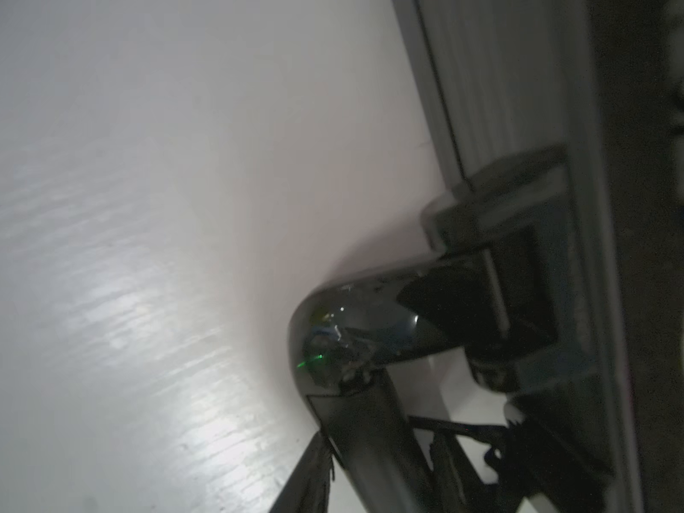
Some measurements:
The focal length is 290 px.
Input: dist the surface at [201, 78] to the surface at [190, 161] in mm? Return JSON.
Output: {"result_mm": 20}
Input: Does the surface at [190, 161] lie beyond 200 millimetres of the camera? Return JSON.
Output: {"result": false}
Input: Give the depth of the surface at [341, 390] relative to the camera. Measure in mm. Return JSON.
Output: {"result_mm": 81}
Input: Distance of the surface at [286, 42] from the lens in mm? Return JSON.
Output: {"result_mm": 80}
